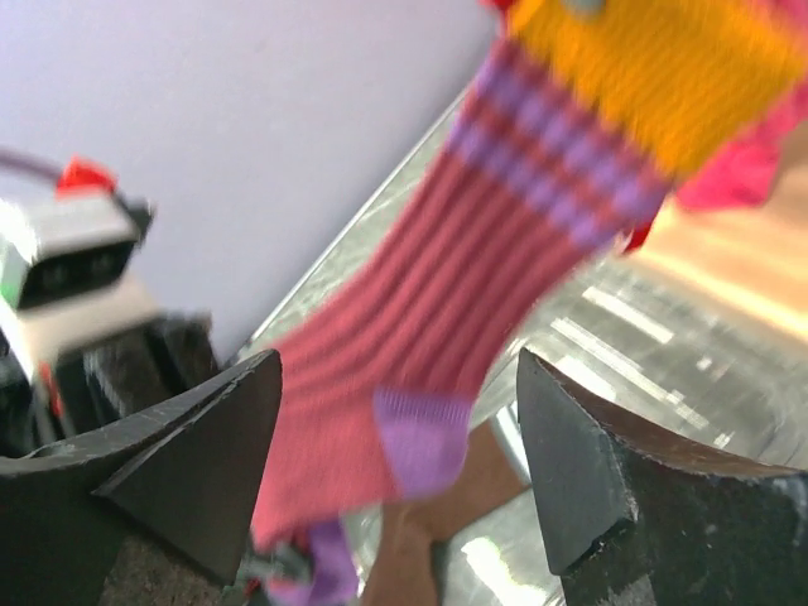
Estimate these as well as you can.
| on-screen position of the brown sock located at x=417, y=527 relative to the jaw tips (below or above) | below |
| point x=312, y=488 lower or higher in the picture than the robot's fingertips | lower |
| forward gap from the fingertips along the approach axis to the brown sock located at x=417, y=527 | 6.2 cm |
